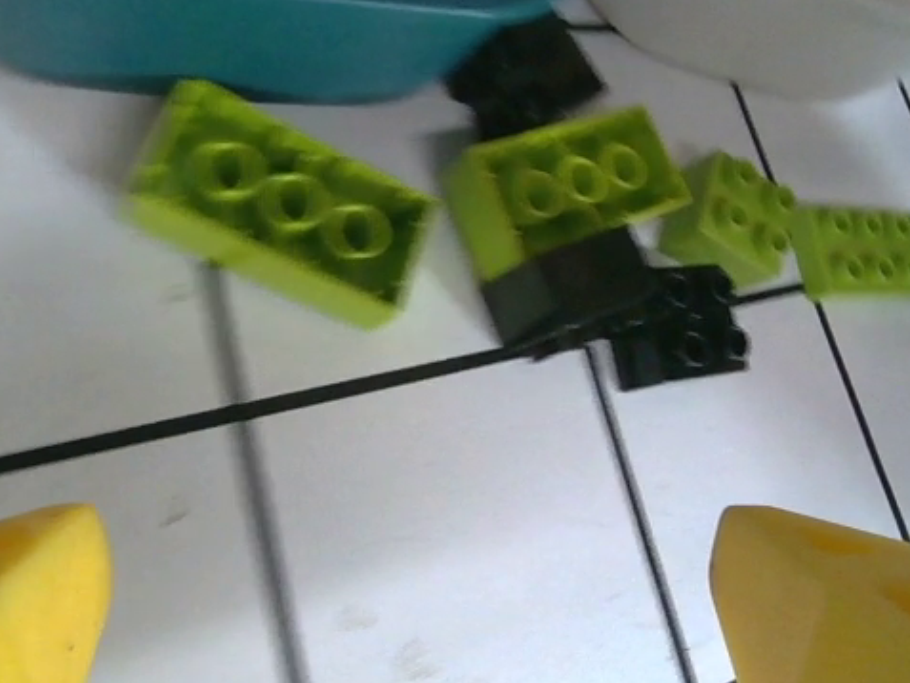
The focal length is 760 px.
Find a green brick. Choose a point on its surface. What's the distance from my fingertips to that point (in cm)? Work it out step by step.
Where the fingertips would meet: pixel (408, 542), depth ≈ 9.4 cm
Green brick: pixel (233, 186), depth ≈ 16.8 cm
Ahead = object depth - fingertip depth = 16.8 - 9.4 = 7.4 cm
Right of the fingertips ≈ -3.8 cm
Down from the fingertips ≈ -5.2 cm
Straight-line distance = √(ahead² + right² + down²) = √(7.4² + (-3.8)² + (-5.2)²) = 9.8 cm
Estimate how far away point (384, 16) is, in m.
0.144
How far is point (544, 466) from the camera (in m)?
0.197
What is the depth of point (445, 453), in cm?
18.8
